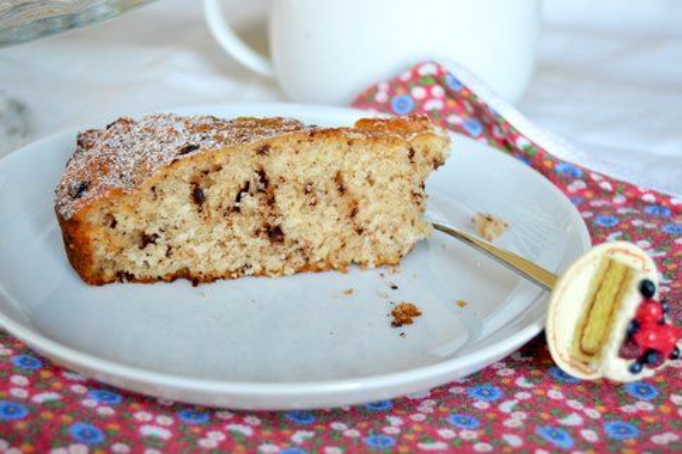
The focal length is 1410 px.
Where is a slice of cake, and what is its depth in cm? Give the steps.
Location: (242, 196)
Endpoints: (56, 210), (445, 159)
Apparent span = sqrt((445 - 56)^2 + (210 - 159)^2) = 392 px
Physical span: about 11.0 cm
Distance from the camera = focal length * physical span / apparent span = 1410 * 11.0 / 392 = 39.6 cm
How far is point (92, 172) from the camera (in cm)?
39.2
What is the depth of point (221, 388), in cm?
31.5
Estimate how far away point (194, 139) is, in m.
0.395
